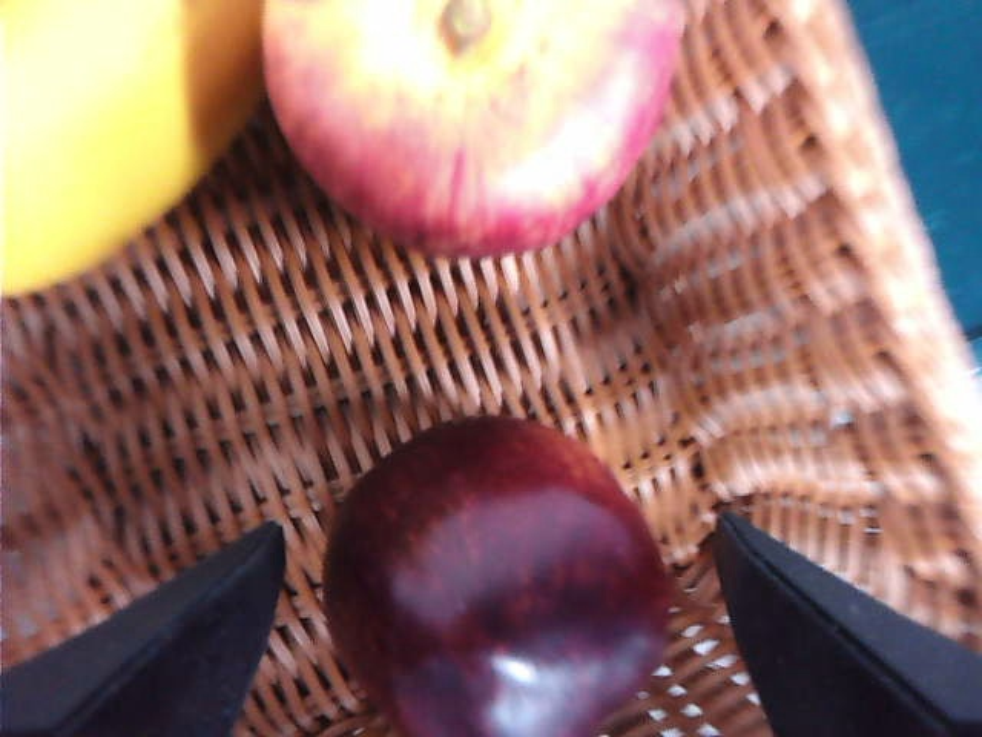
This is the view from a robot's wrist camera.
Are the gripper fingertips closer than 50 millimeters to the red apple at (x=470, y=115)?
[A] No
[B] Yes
[A] No
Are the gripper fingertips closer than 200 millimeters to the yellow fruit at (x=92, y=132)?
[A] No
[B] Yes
[B] Yes
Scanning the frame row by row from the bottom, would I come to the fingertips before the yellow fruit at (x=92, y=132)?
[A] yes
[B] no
[A] yes
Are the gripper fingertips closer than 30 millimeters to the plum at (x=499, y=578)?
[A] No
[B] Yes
[B] Yes
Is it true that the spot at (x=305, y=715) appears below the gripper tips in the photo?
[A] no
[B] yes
[B] yes
